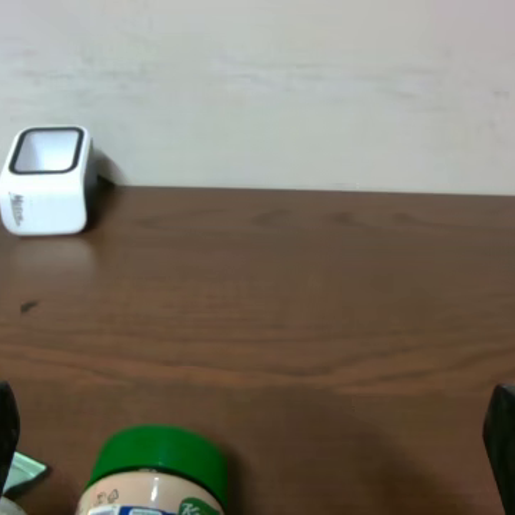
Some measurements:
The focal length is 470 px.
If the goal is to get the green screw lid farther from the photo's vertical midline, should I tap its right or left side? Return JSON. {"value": "right"}
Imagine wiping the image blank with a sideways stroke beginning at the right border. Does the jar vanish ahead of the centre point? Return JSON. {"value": "no"}
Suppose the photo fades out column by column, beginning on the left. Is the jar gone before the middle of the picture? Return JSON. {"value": "yes"}
